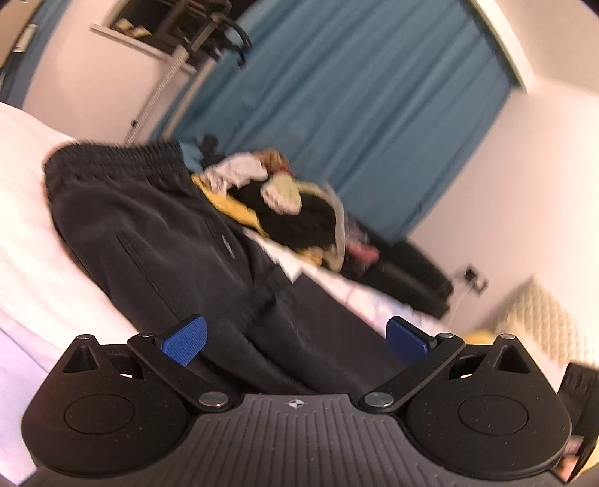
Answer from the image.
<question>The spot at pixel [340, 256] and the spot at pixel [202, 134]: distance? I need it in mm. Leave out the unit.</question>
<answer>960</answer>
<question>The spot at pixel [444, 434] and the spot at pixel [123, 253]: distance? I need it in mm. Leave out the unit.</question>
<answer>274</answer>
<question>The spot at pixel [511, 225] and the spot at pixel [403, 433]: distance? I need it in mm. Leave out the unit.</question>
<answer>1844</answer>
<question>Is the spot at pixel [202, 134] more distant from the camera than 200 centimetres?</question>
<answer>no</answer>
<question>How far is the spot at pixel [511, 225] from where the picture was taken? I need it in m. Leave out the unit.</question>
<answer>1.339</answer>
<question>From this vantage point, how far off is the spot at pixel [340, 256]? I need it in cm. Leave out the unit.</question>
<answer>133.0</answer>
